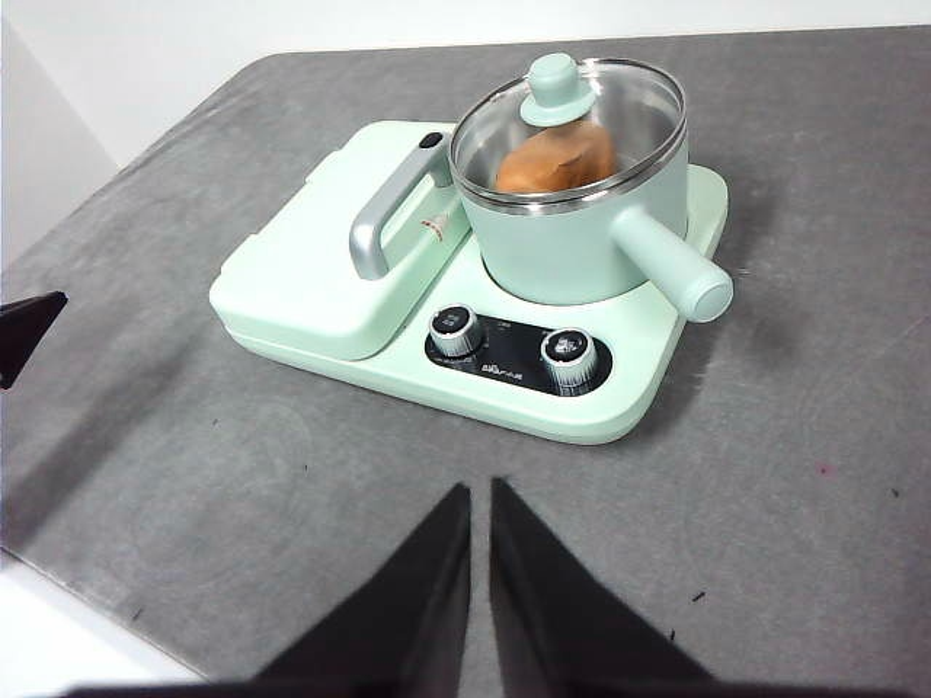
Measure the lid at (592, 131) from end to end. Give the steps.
Actual span ≈ 15.4 cm
Endpoints: (456, 131), (684, 131)
Apparent span = 684 - 456 = 228 px
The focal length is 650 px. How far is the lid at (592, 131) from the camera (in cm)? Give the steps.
Distance = focal length * actual span / apparent span = 650 * 15.4 / 228 = 43.9 cm
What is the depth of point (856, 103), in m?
0.594
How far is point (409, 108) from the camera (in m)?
0.826
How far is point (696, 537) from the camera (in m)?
0.380
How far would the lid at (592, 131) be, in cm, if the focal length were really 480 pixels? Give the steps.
Distance = focal length * actual span / apparent span = 480 * 15.4 / 228 = 32.4 cm
